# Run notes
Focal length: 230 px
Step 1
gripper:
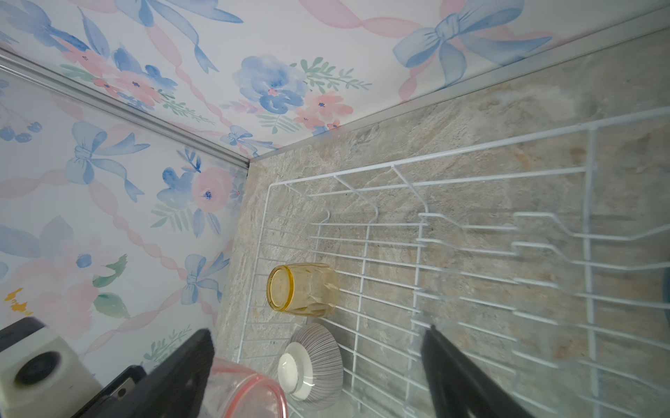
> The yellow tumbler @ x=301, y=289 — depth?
Around 33.7 cm.
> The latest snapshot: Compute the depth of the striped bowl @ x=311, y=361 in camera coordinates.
Around 33.3 cm.
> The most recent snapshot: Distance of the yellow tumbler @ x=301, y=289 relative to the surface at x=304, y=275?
Around 2.1 cm.
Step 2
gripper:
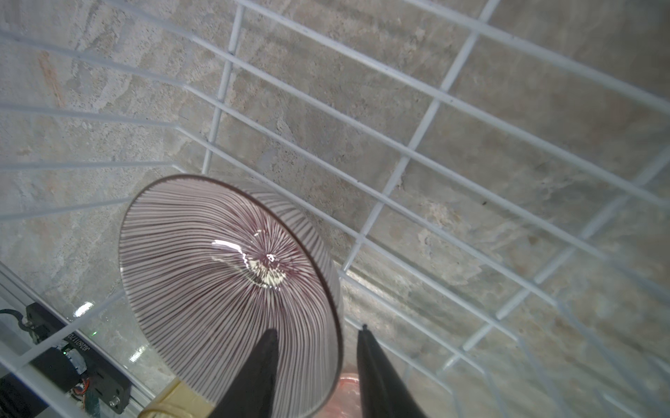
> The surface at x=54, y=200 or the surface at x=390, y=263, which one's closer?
The surface at x=390, y=263.
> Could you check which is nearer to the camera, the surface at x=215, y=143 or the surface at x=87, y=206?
The surface at x=215, y=143.
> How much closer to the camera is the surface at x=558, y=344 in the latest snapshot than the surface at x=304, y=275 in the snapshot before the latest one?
21.2 cm.
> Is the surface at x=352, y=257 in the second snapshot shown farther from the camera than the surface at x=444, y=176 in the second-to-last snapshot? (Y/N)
N.
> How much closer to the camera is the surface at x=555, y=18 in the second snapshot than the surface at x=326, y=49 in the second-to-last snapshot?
25.0 cm.
